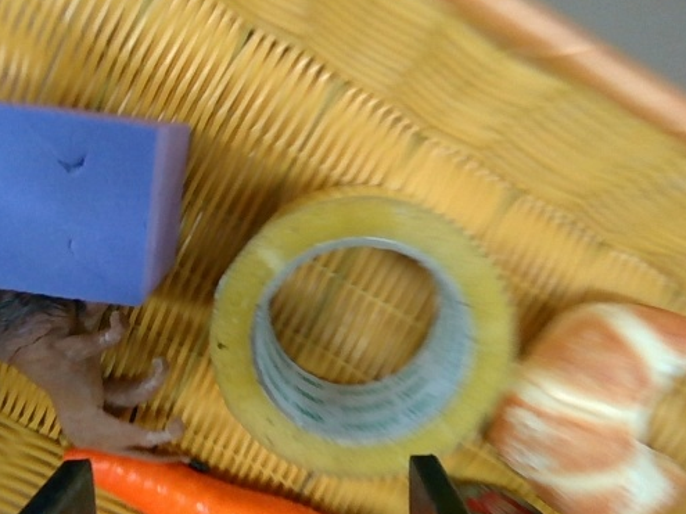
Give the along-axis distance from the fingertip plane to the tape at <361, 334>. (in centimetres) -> around 7.4cm
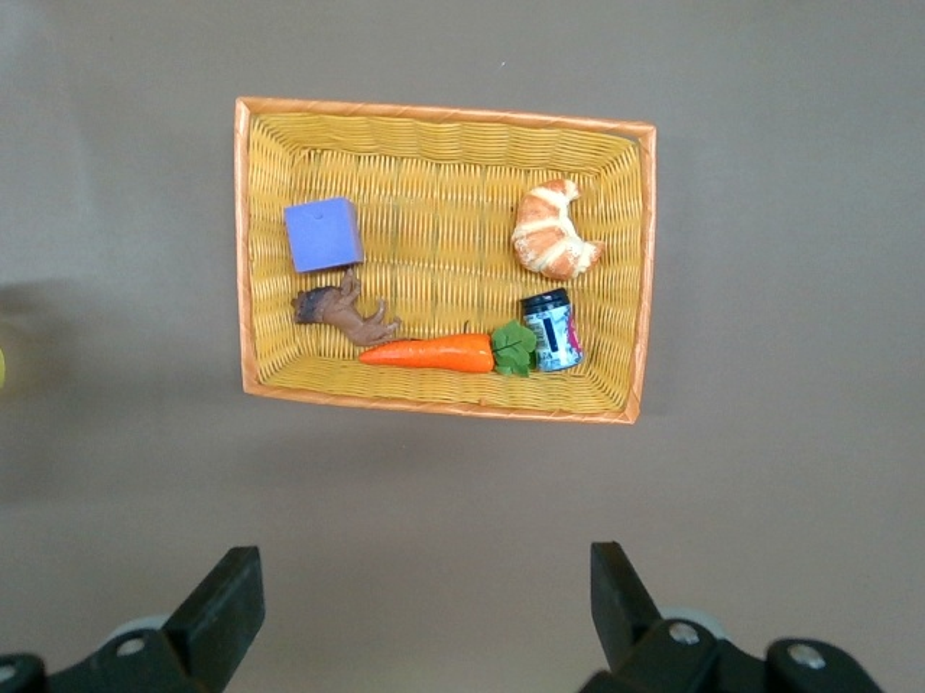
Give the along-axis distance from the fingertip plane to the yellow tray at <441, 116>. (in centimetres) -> around 37.0cm
